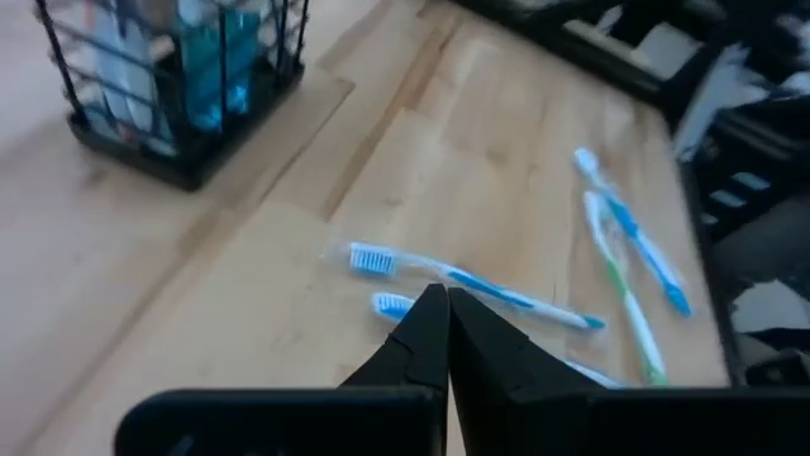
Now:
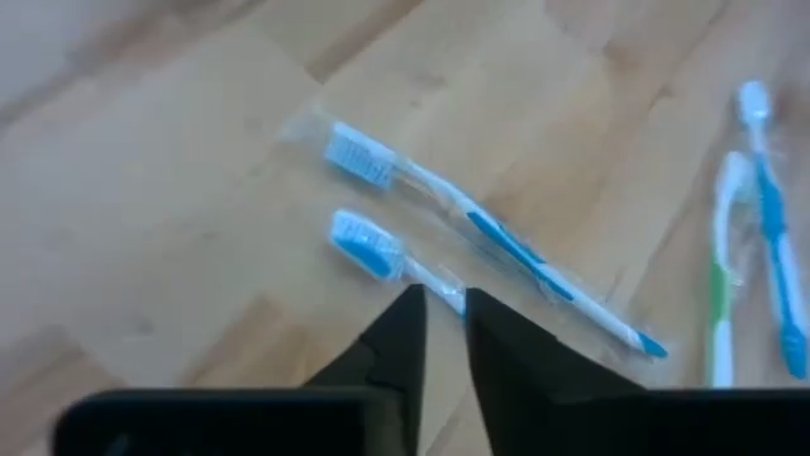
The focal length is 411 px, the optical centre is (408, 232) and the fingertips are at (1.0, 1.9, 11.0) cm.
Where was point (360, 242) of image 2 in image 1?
[395, 308]
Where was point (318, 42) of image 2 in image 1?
[318, 199]
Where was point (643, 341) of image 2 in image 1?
[587, 321]
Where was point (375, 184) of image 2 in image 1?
[386, 273]
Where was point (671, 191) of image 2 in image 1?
[561, 226]
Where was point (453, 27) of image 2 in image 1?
[394, 166]
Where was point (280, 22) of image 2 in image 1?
[293, 192]
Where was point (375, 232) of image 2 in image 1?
[401, 299]
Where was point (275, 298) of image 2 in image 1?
[352, 361]
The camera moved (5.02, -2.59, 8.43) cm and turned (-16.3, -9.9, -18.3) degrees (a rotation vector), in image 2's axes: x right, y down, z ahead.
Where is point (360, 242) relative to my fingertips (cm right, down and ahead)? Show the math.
Match in image 1: (395, 308)
Lens distortion: small
Without the rotation = (395, 308) rotated by (16.3, 9.9, 18.3) degrees = (461, 195)
Disparity in x = 461 − 360 = 101 px
Pixels from centre = 461 − 408 = 53 px
Depth = (focal length × move right − pixels from centre × move ahead) / disparity = (411 × 5.02 − 53 × 8.43) / 101 = (2063.22 − 446.79) / 101 = 1616.43 / 101 = 16.0 cm
Right of the camera = (x − centre x) × depth / focal length = (360 − 408) × 16.0 / 411 = -1.9 cm
Down from the camera = (y − centre y) × depth / focal length = (242 − 232) × 16.0 / 411 = 0.4 cm
Offset = (right, down, depth) − fingertips = (-1.9, 0.4, 16.0) − (1.0, 1.9, 11.0) = (-2.9, -1.5, 5.0) cm
If I closed now, would that point be between the fingertips? no
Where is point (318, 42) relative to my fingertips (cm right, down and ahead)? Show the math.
Match in image 1: (318, 199)
Lens distortion: small
Without the rotation = (318, 199) rotated by (16.3, 9.9, 18.3) degrees = (421, 62)
Disparity in x = 421 − 318 = 103 px
Pixels from centre = 421 − 408 = 13 px
Depth = (focal length × move right − pixels from centre × move ahead) / disparity = (411 × 5.02 − 13 × 8.43) / 103 = (2063.22 − 109.59) / 103 = 1953.63 / 103 = 19.0 cm
Right of the camera = (x − centre x) × depth / focal length = (318 − 408) × 19.0 / 411 = -4.2 cm
Down from the camera = (y − centre y) × depth / focal length = (42 − 232) × 19.0 / 411 = -8.8 cm
Offset = (right, down, depth) − fingertips = (-4.2, -8.8, 19.0) − (1.0, 1.9, 11.0) = (-5.2, -10.7, 8.0) cm
If I closed now, would that point be between the fingertips? no
